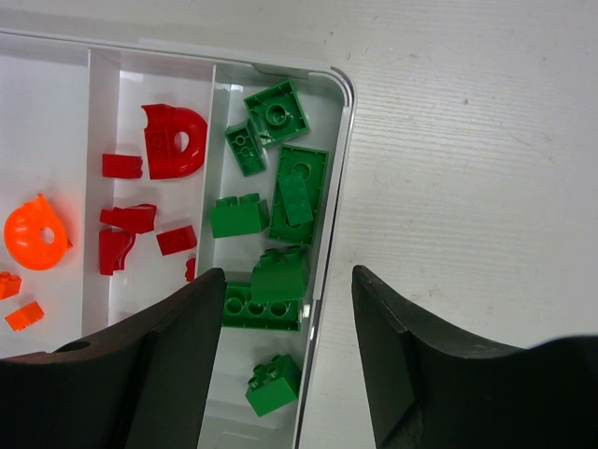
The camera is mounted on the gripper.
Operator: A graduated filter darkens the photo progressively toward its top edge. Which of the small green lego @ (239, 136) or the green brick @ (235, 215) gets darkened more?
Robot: the small green lego
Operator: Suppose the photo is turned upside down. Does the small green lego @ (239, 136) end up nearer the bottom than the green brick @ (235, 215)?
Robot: yes
